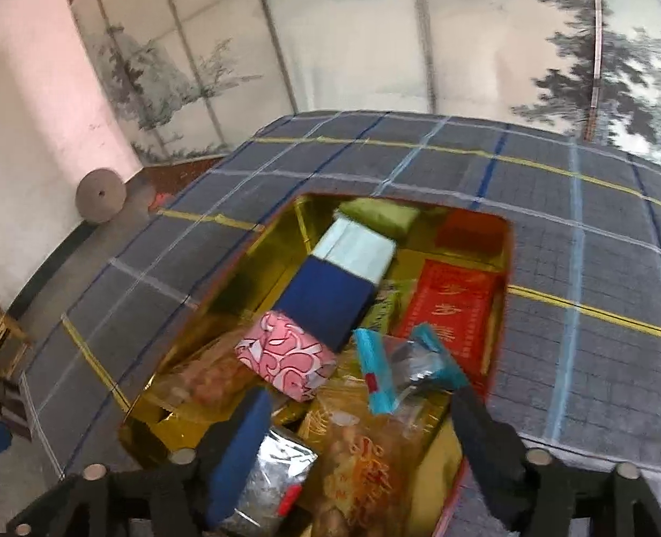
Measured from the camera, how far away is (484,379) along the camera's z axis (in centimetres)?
14.5

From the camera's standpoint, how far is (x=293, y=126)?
58.9cm

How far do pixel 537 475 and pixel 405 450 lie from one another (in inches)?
3.27

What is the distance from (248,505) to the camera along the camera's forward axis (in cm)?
11.7

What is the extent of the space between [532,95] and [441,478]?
966mm

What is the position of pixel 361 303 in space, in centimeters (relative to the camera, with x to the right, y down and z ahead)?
(2.1, 2.3, 22.0)

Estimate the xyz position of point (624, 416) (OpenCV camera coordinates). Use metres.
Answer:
(0.177, 0.085, 0.124)

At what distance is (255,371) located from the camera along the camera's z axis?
17.0 centimetres

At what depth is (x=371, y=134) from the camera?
47.5 centimetres

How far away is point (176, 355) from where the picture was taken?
0.609ft

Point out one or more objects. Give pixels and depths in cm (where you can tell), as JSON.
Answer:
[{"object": "red pack", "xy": [450, 307], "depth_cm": 19.5}, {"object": "blue-and-white box", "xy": [337, 291], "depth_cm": 22.0}, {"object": "blue-ended clear packet", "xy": [407, 366]}, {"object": "pink patterned pack", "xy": [286, 358], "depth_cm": 16.7}]

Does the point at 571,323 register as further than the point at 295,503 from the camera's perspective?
Yes

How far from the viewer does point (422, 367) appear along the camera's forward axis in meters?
0.142

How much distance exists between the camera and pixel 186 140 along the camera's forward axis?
5.090 ft

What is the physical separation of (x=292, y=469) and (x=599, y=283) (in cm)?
25.4

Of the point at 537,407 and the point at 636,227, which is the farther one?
the point at 636,227

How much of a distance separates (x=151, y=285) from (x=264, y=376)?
23.1cm

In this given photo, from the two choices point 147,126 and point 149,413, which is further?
point 147,126
